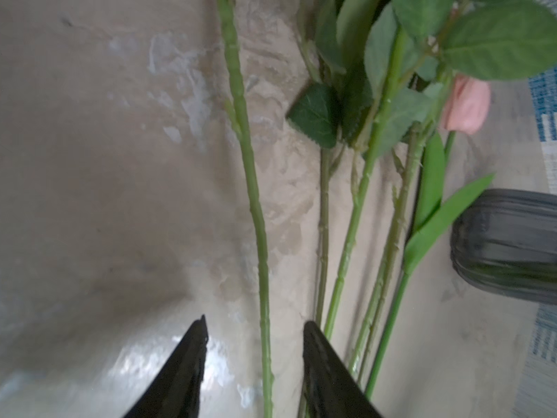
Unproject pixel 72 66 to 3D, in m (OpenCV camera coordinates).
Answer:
(-0.069, -0.045, 0.072)

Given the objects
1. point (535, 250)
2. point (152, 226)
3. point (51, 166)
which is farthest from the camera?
point (535, 250)

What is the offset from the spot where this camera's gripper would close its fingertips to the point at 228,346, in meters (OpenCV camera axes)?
(-0.017, 0.017, 0.023)

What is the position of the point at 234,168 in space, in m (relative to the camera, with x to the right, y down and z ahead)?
(-0.022, -0.018, 0.111)

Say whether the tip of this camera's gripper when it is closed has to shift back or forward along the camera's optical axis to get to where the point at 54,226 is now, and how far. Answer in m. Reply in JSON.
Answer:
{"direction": "back", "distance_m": 0.023}

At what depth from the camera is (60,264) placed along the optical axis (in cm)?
7.6

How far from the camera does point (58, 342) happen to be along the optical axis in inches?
3.06

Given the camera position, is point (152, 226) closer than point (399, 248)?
Yes

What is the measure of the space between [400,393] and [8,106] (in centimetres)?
32.6

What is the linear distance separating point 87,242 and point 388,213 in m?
0.194

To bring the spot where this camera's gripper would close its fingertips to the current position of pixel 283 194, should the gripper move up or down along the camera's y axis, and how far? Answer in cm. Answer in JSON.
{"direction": "up", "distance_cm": 5.6}

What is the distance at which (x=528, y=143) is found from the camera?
406mm

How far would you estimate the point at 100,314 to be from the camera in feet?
0.277

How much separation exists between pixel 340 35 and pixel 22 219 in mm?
147

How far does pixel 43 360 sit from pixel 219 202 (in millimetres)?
82

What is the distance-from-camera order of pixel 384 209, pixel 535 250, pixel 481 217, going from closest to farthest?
pixel 384 209, pixel 535 250, pixel 481 217

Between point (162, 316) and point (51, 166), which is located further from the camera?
point (162, 316)

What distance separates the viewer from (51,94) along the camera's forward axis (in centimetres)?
6.9

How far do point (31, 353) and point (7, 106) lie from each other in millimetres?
77

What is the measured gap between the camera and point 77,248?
0.255 ft

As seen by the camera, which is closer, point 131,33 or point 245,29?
point 131,33

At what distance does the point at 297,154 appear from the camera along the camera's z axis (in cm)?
13.3

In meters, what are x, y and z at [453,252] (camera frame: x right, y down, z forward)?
(0.185, 0.043, 0.269)

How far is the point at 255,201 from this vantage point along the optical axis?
0.393ft

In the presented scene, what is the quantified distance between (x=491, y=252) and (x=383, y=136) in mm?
197

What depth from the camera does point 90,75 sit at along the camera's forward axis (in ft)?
0.245

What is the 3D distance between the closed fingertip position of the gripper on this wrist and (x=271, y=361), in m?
0.055
